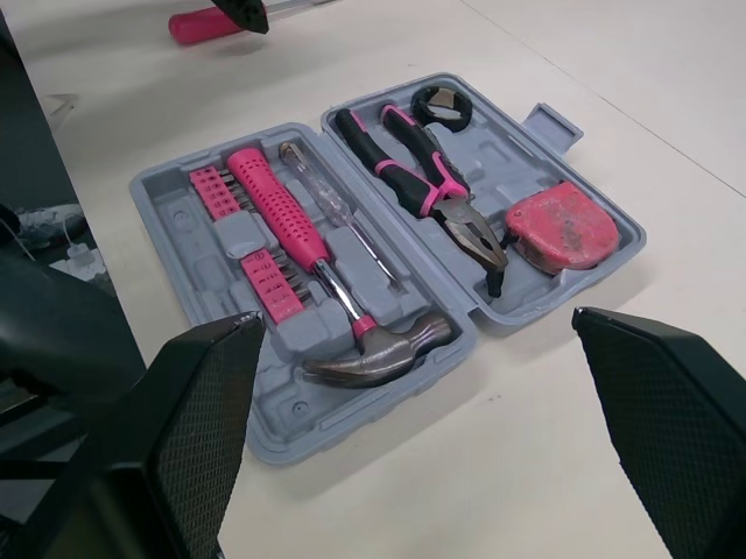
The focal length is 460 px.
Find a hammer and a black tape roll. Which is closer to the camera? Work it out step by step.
Hammer: at (389, 354), depth ~ 22.6 cm
Black tape roll: at (441, 98), depth ~ 35.3 cm
Comparison: 22.6 < 35.3
Closer to the camera: hammer
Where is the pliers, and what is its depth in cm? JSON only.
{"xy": [438, 197], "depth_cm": 28.6}
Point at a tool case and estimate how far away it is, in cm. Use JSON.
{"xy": [508, 160], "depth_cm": 31.2}
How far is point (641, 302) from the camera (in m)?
0.265
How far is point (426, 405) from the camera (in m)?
0.224
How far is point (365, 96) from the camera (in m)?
0.337
